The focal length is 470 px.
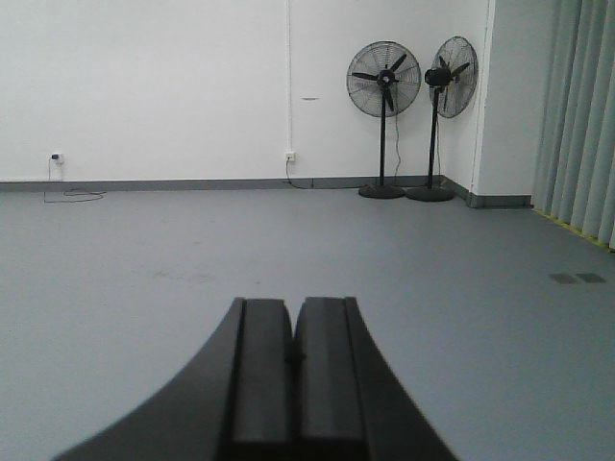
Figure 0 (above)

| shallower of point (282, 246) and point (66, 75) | point (282, 246) |
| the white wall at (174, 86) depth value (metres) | 4.17 |
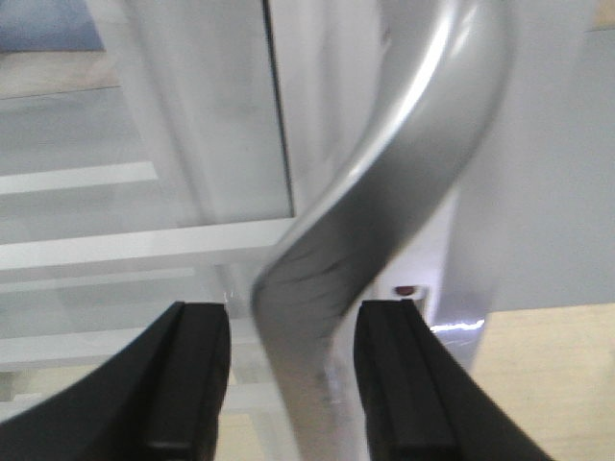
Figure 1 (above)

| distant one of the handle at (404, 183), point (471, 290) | point (471, 290) |
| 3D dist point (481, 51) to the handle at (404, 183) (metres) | 0.04 |
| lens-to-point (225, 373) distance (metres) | 0.10 |
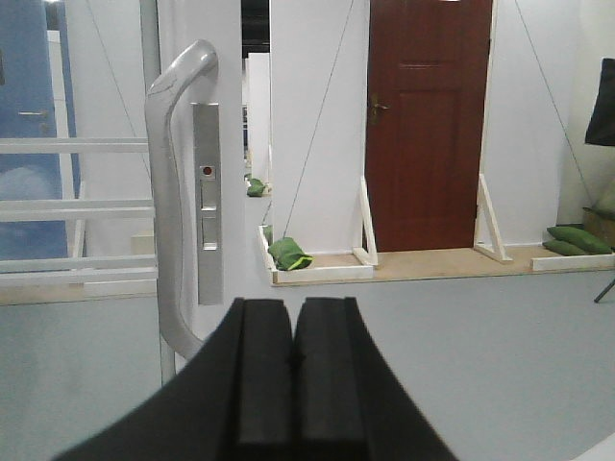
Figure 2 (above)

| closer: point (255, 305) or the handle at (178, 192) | point (255, 305) |
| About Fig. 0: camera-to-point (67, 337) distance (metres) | 1.95 |
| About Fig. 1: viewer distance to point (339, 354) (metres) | 0.13 |
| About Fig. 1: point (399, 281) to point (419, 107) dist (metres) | 0.11 |
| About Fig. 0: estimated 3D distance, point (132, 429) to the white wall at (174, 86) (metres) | 4.37 |
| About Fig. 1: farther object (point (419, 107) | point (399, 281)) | point (399, 281) |
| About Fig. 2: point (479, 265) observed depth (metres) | 3.15 |
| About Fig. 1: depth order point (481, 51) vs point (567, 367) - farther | point (567, 367) |
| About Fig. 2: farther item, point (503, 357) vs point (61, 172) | point (503, 357) |
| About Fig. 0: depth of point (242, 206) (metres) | 3.81 |
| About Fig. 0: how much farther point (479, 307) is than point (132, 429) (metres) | 2.05 |
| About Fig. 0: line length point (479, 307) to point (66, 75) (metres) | 3.80 |
